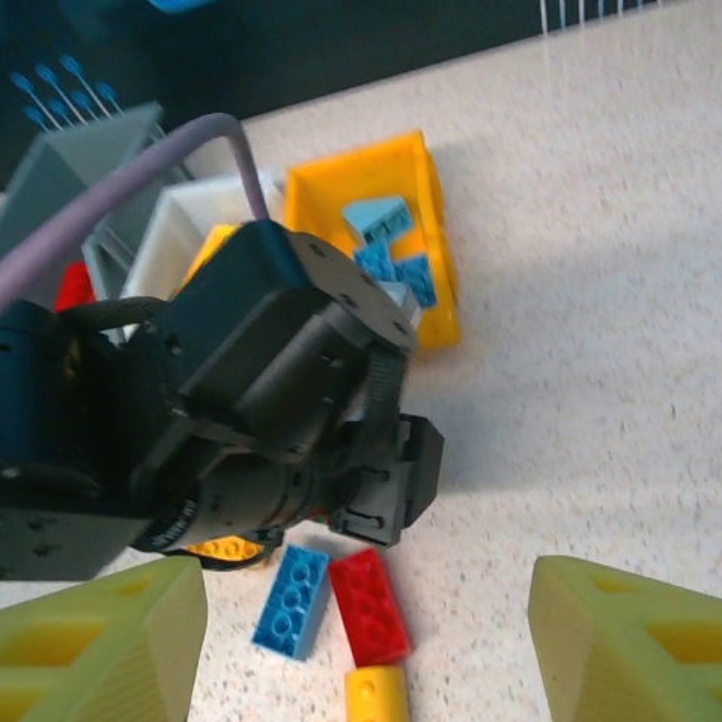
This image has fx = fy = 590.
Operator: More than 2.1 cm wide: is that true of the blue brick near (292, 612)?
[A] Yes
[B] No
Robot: A
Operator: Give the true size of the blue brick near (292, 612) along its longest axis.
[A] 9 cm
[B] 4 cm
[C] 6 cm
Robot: C
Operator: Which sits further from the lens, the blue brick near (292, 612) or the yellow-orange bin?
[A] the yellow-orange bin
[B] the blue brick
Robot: A
